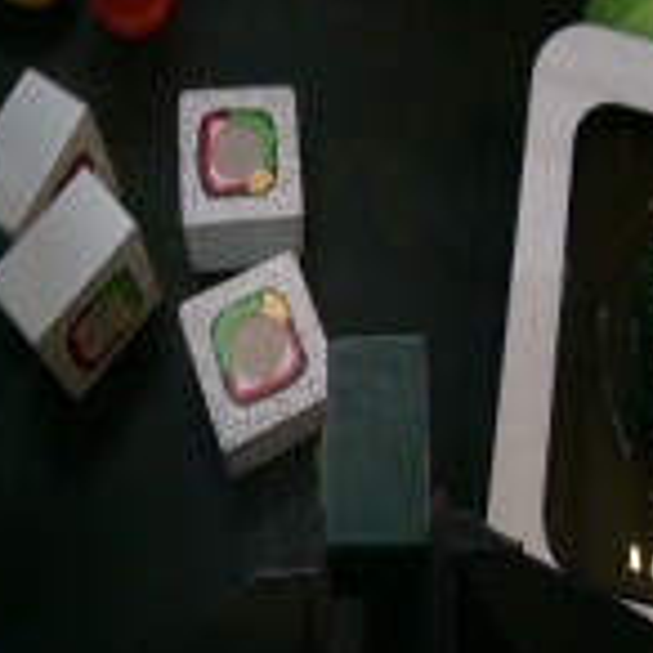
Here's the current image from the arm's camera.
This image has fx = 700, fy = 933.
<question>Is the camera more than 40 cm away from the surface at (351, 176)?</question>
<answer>no</answer>
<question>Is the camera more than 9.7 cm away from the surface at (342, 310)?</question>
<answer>yes</answer>
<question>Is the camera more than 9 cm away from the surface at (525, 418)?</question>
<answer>yes</answer>
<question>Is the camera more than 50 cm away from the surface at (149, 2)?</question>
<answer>no</answer>
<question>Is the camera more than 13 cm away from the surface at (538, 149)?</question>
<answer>yes</answer>
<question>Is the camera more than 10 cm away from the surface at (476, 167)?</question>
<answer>yes</answer>
